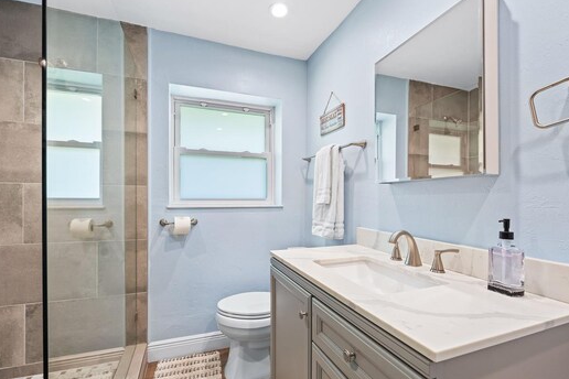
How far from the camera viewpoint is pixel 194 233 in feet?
6.33

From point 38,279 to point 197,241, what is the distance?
3.10 feet

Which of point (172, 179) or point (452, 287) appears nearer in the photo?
point (452, 287)

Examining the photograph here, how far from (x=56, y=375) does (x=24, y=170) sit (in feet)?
4.30

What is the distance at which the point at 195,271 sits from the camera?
1.92 meters

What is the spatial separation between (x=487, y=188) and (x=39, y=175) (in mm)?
2293

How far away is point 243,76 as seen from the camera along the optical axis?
6.81ft

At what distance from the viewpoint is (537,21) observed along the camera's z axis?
0.83 m

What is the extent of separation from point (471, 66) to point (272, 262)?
1098 millimetres

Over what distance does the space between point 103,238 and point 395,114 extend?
1.56m

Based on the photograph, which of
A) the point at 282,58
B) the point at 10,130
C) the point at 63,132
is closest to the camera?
the point at 63,132

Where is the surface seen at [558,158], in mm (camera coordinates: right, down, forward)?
(747, -86, 777)

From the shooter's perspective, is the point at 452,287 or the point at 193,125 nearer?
the point at 452,287

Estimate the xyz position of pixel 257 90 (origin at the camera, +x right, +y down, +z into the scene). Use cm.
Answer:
(-21, -75, 211)

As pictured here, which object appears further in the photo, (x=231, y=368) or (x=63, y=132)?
(x=231, y=368)

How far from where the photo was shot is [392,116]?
1353 millimetres

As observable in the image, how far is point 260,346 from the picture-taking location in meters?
1.65

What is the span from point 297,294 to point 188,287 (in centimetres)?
115

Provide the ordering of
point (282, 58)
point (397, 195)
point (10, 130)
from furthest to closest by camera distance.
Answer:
point (282, 58)
point (10, 130)
point (397, 195)

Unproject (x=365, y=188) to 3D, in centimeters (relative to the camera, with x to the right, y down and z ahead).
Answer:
(45, 0, 157)

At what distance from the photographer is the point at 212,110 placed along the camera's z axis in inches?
85.3

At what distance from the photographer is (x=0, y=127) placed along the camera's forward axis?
1573 millimetres

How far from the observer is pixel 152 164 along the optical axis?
6.07 ft
